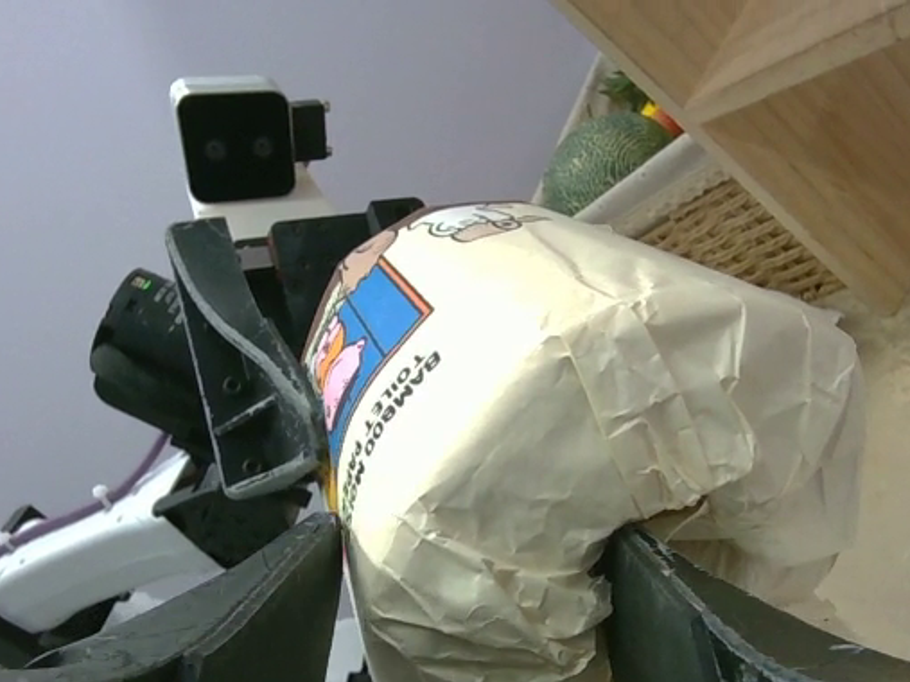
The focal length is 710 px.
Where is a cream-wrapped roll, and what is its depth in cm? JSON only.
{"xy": [539, 384], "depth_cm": 11.2}
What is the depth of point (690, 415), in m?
0.117
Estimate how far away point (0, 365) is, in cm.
68.2
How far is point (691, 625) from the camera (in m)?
0.085
